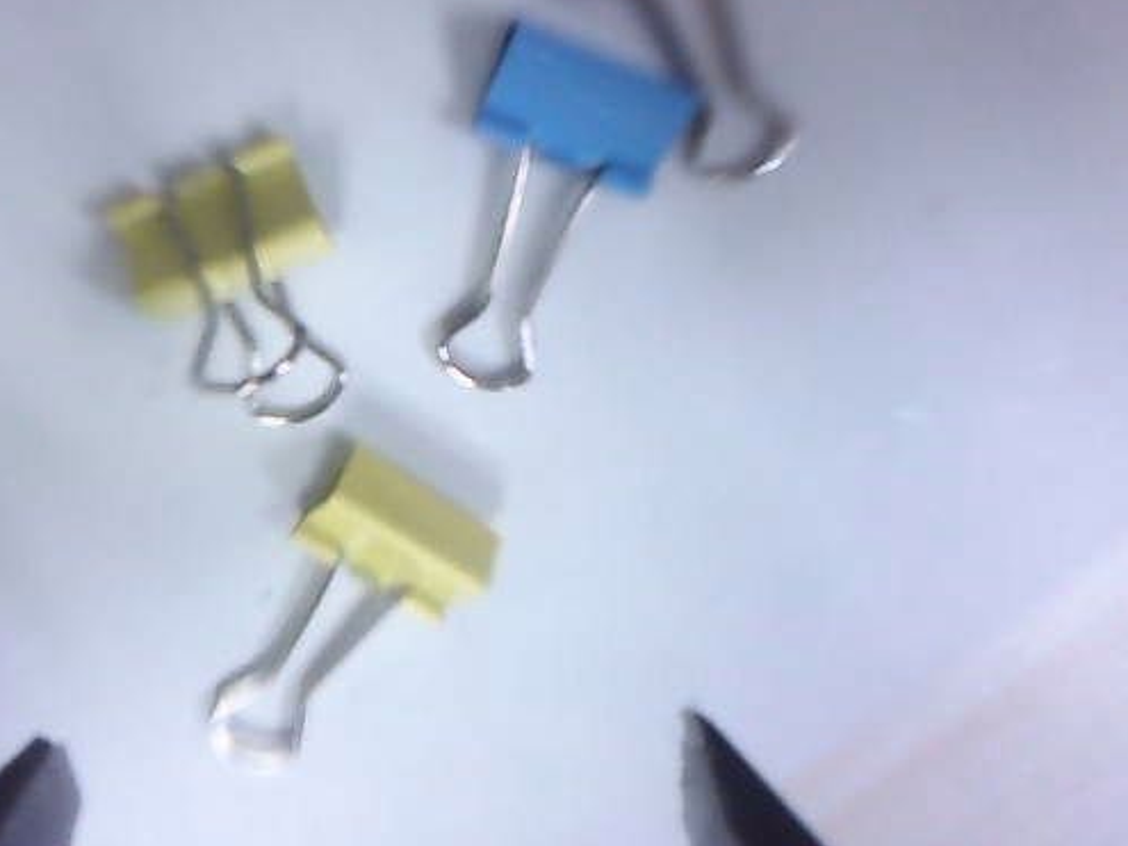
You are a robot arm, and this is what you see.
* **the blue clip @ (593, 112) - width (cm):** 1.5
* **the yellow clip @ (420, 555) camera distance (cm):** 14.8
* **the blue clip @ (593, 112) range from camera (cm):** 13.2
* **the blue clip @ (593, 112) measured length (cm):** 2.6
